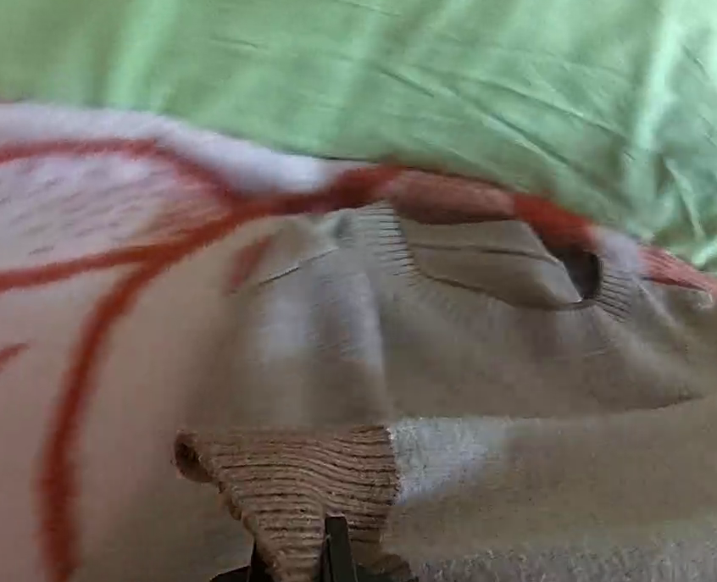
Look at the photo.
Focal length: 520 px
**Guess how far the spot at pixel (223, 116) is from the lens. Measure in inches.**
About 12.1 inches from the camera.

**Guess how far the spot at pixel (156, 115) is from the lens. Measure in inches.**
About 12.0 inches from the camera.

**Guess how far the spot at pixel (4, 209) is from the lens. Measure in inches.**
About 10.8 inches from the camera.

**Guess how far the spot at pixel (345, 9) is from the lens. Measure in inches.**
About 9.9 inches from the camera.

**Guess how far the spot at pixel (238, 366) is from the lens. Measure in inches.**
About 8.7 inches from the camera.

